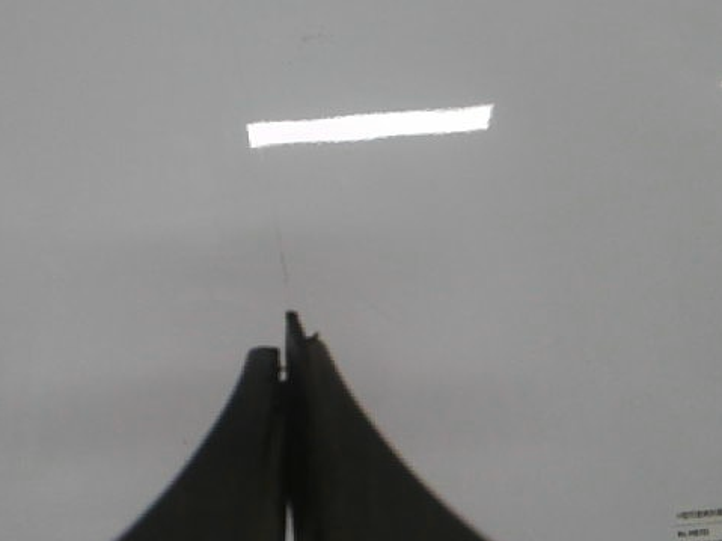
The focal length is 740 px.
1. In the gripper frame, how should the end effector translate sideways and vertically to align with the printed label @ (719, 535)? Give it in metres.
right: 0.168, down: 0.154
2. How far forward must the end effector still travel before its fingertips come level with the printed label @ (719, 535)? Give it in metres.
0.129
